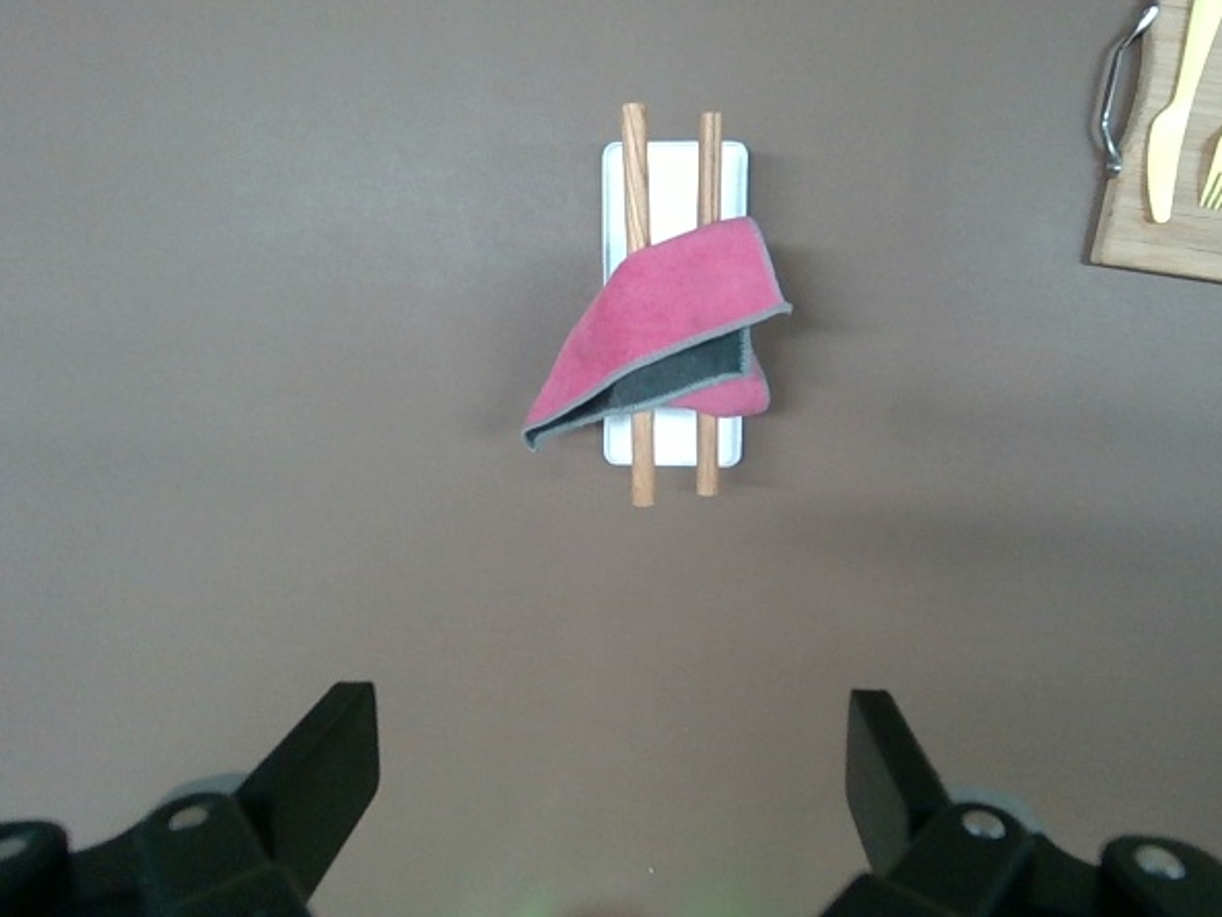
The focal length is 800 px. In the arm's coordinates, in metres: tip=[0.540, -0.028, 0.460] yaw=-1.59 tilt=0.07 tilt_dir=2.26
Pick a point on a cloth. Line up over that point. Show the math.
Cloth: at (660, 332)
Spot straight below the gripper: (683, 435)
Offset right in the picture ≈ -0.010 m
Offset up in the picture ≈ 0.079 m
Picture right, in the arm's axes = (cos(yaw), sin(yaw)) = (cos(-1.59), sin(-1.59)) = (-0.019, -1.000)
Picture up, in the arm's axes = (-sin(yaw), cos(yaw)) = (1.000, -0.019)
Move = offset right * picture right + offset up * picture up = -0.010 * (-0.019, -1.000) + 0.079 * (1.000, -0.019) = (0.079, 0.008) m
Target = tip + move = (0.540, -0.028) + (0.079, 0.008) = (0.619, -0.020) m
Length of the move = sqrt(0.079^2 + 0.008^2) = 0.079 m
Lined up before moving (within 0.02 m)? 0.079 >= 0.02, so no
